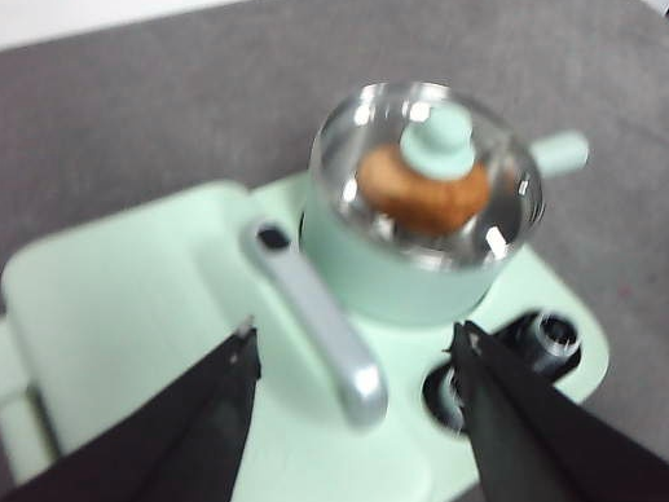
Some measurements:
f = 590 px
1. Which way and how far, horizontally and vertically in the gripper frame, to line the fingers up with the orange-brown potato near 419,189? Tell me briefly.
The gripper should go 4.1 cm right and 5.9 cm down.
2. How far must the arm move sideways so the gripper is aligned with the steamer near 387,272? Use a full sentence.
I need to move sideways to line up with the steamer near 387,272, and the move is 1.7 cm right.
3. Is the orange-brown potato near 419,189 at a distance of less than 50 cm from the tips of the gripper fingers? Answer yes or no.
Yes
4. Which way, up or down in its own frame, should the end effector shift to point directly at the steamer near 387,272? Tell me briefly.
It's down in the gripper's frame.
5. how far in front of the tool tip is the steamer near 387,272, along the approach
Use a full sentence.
The approach depth from the fingertips to the steamer near 387,272 is about 21.7 cm.
